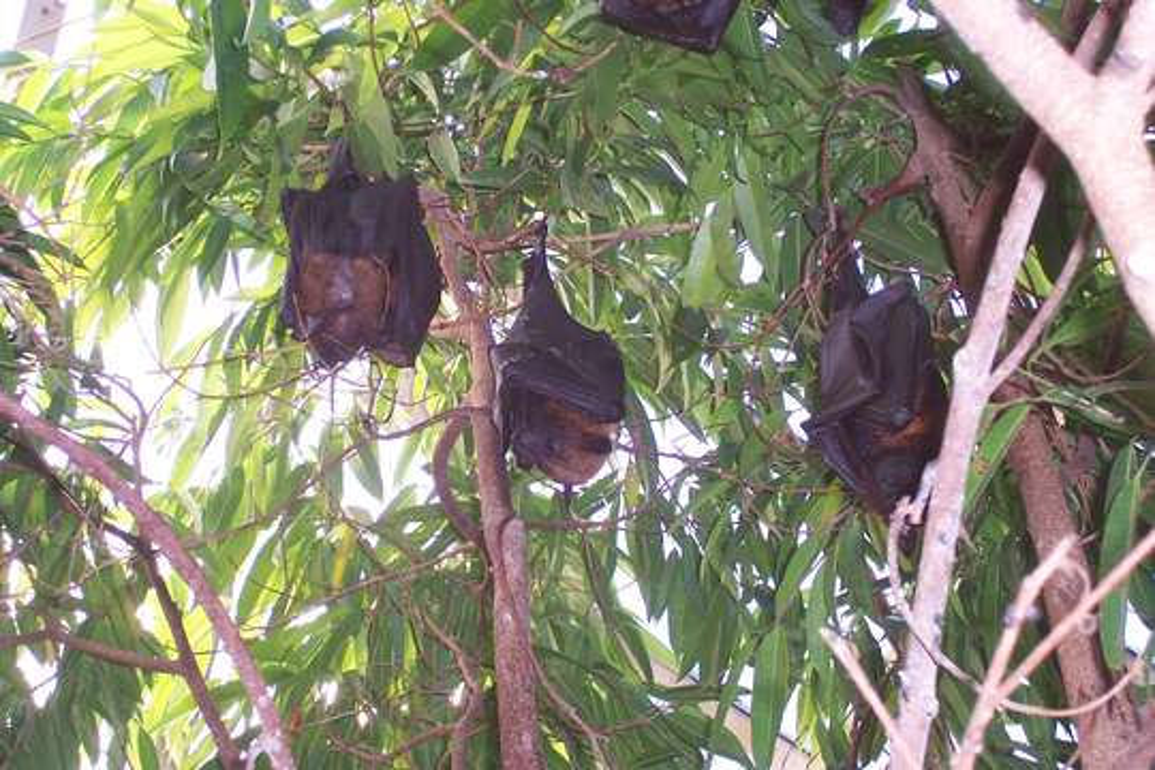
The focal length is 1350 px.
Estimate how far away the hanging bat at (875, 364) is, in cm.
140.7
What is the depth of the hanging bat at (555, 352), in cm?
159.3
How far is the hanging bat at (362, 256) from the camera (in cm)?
150.5
